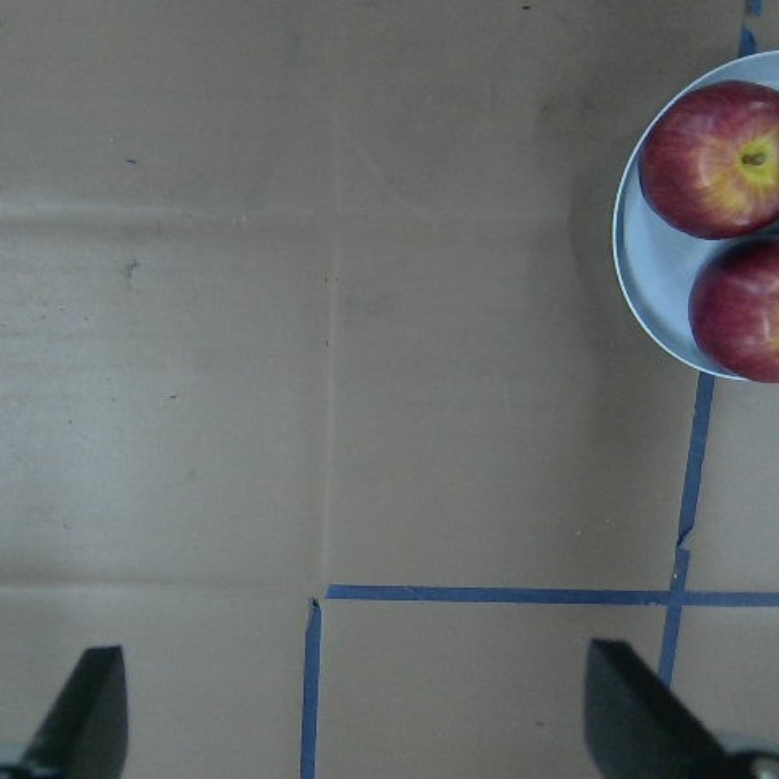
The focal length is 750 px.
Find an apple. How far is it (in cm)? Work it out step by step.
Location: (726, 154)
Edges: (725, 81), (725, 237)
Size in pixels = 237 - 81 = 156 px
True size ≈ 7.7 cm
Depth = focal length × true size / size in pixels = 750 × 7.7 / 156 = 37.0 cm
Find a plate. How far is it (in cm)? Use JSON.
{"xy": [658, 258], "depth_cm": 43.8}
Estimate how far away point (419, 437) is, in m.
0.470
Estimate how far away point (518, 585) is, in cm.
49.0
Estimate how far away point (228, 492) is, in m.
0.477
